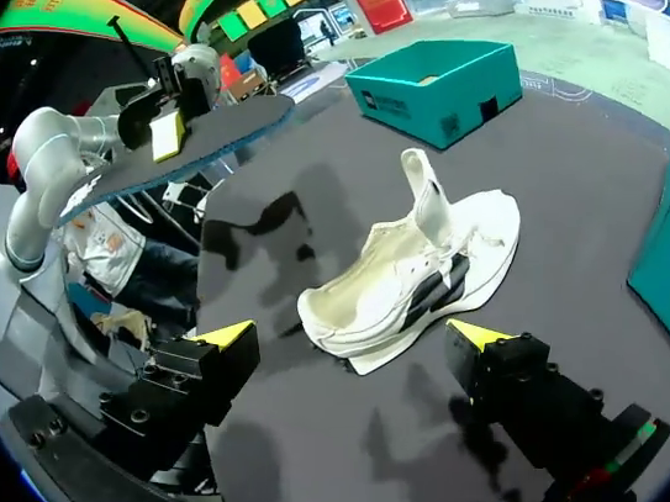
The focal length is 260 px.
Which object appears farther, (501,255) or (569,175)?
(569,175)

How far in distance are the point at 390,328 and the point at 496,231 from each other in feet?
0.507

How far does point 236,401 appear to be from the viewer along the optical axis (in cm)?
33.4

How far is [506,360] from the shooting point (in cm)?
6.1

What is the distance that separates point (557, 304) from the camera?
0.210 meters

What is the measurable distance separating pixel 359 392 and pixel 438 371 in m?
0.093

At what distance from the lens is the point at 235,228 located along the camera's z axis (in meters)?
0.646

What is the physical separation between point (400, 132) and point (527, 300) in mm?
469

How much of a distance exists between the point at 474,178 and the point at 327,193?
297mm

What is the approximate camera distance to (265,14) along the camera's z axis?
15.331 ft

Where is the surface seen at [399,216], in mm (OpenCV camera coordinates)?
(102, -55, 406)

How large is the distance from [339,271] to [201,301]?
343mm

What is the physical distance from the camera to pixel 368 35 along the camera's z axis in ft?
17.683

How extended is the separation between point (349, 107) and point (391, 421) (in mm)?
885

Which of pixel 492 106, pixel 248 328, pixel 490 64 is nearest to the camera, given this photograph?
pixel 248 328

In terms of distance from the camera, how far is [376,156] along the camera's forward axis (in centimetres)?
54.2

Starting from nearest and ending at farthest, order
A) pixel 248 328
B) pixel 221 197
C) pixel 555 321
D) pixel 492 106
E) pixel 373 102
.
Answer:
pixel 248 328 < pixel 555 321 < pixel 492 106 < pixel 373 102 < pixel 221 197

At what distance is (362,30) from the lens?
5.406m

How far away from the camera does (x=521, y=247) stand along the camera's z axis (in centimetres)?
27.1

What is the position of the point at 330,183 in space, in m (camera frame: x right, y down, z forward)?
(-0.012, -0.149, 0.562)

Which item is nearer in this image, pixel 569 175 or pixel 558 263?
pixel 558 263

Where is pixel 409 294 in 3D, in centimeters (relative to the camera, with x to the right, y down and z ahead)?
(6.4, 3.8, 22.0)
